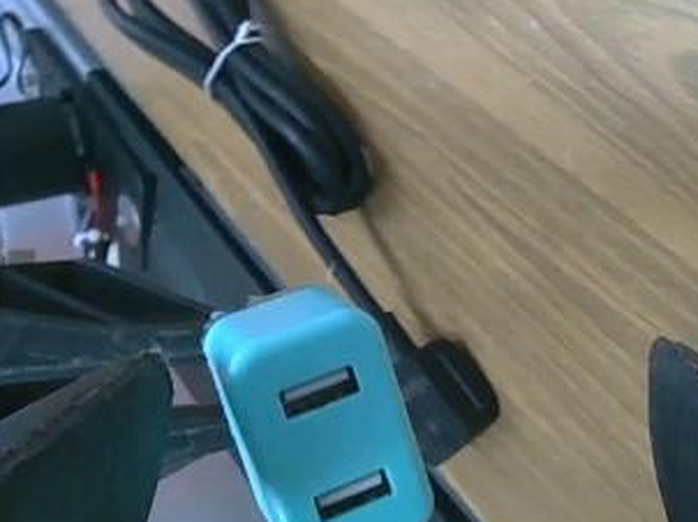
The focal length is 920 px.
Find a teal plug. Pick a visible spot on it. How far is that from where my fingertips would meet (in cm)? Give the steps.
Where the fingertips would meet: at (406, 362), depth ≈ 14.9 cm
Teal plug: at (299, 363), depth ≈ 15.3 cm
Forward = object depth - fingertip depth = 15.3 - 14.9 = 0.4 cm
Right of the fingertips ≈ -1.8 cm
Down from the fingertips ≈ 0.1 cm
Total distance = √(forward² + right² + down²) = √(0.4² + (-1.8)² + 0.1²) = 1.8 cm
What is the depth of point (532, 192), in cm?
26.0
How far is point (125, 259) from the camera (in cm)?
55.5
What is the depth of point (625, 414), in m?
0.25
